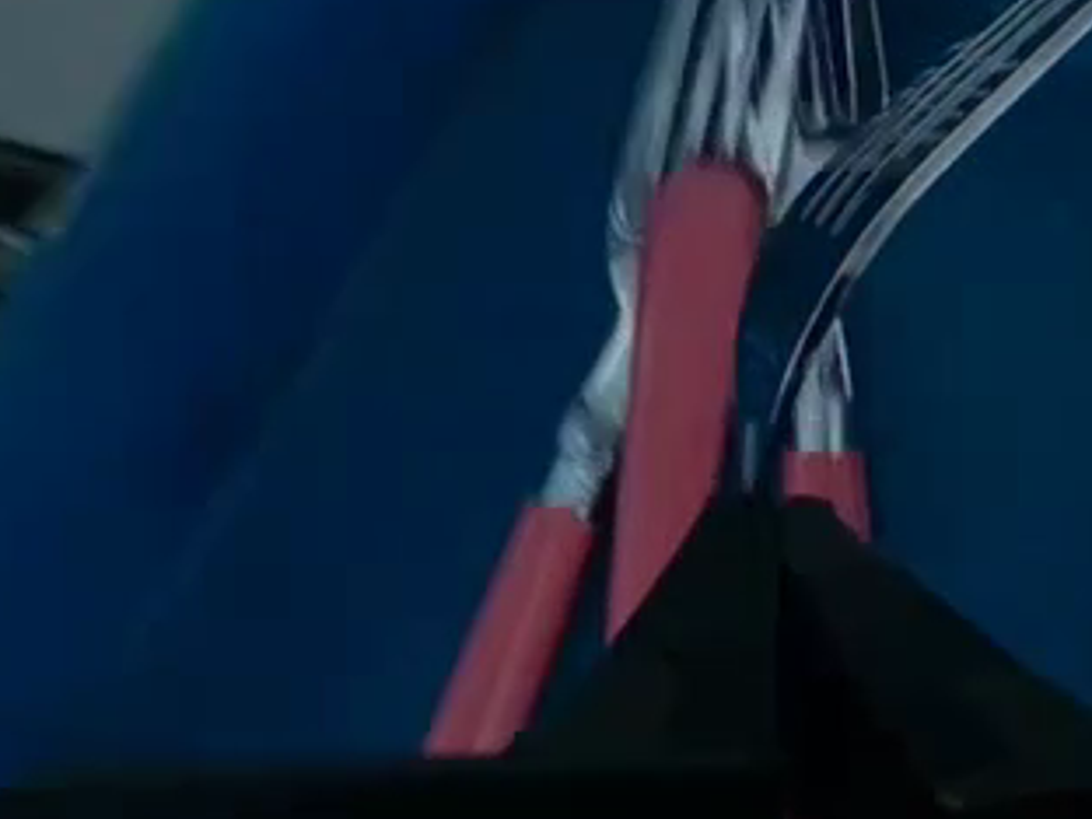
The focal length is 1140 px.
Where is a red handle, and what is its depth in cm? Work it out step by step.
Pixel: (708, 211)
Opposite edges: (632, 394), (725, 410)
Apparent size = sqrt((725 - 632)^2 + (410 - 394)^2) = 94 px
Physical size ≈ 1.6 cm
Depth = focal length * physical size / apparent size = 1140 * 1.6 / 94 = 19.4 cm
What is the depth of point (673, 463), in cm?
18.8
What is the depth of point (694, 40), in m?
0.199
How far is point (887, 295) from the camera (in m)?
0.192
